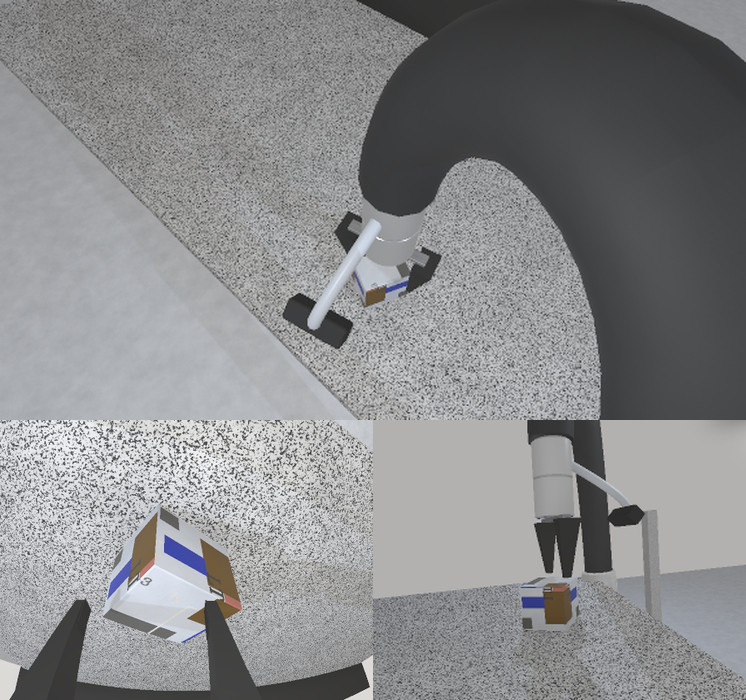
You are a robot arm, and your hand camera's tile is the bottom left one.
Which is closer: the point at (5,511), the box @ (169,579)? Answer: The box @ (169,579)
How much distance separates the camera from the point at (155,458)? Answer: 13.3 centimeters
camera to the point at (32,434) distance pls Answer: 10.6 centimeters
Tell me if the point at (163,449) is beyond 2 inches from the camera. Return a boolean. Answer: True
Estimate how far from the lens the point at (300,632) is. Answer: 34.3 centimeters
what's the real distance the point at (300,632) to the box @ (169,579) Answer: 33.3 centimeters
